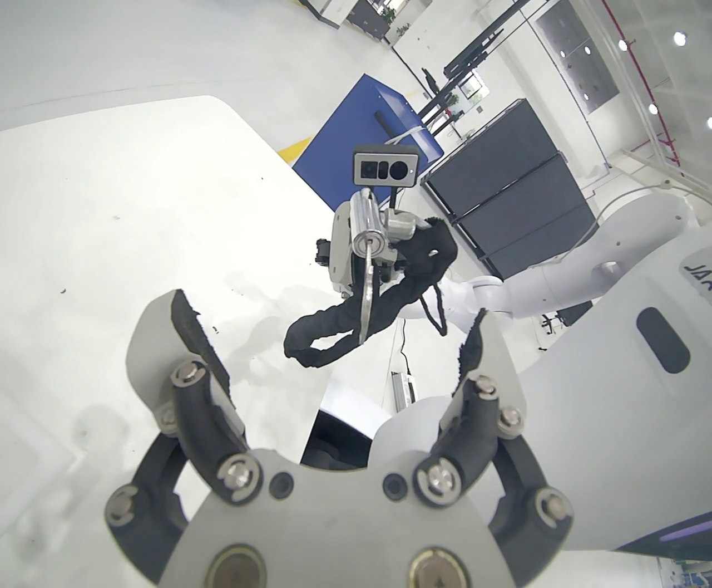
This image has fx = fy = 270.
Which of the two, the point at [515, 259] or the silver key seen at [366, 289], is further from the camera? The point at [515, 259].
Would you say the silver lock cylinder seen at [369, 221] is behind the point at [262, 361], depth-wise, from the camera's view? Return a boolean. False
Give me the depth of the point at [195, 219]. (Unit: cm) 44.7 cm.
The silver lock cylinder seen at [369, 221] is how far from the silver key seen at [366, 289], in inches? 1.6 in.
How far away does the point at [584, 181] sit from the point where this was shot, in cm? 497.1 cm.
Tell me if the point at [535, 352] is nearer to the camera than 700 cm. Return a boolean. True
